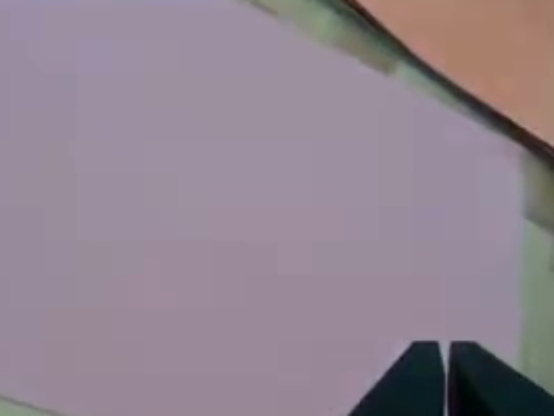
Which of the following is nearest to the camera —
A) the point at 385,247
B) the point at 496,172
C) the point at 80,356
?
the point at 80,356

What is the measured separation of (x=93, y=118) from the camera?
0.28 metres

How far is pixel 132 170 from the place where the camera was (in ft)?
0.89

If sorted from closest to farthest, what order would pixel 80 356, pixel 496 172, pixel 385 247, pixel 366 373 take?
pixel 80 356 → pixel 366 373 → pixel 385 247 → pixel 496 172

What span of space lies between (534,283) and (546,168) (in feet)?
0.28

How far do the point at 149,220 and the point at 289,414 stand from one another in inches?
3.49

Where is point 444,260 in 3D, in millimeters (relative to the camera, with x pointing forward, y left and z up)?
(306, -78, -24)

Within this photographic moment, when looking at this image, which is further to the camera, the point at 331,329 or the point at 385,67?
the point at 385,67

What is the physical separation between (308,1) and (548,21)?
7.58 inches

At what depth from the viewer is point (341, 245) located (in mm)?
289

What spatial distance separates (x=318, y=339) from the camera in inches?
10.22

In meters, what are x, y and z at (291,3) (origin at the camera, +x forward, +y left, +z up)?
(0.363, -0.009, 0.106)

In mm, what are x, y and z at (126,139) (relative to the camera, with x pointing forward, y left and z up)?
(279, 57, 26)

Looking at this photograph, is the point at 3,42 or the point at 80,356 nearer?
the point at 80,356

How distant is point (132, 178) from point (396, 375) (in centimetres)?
20.0

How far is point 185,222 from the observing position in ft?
0.88

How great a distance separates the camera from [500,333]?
294 millimetres

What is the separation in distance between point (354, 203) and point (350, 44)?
0.10 meters

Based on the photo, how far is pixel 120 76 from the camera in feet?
0.97

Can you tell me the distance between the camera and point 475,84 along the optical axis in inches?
15.15

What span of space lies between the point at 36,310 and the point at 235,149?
10.6cm

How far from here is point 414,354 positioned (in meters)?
0.09

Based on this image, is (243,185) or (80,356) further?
(243,185)
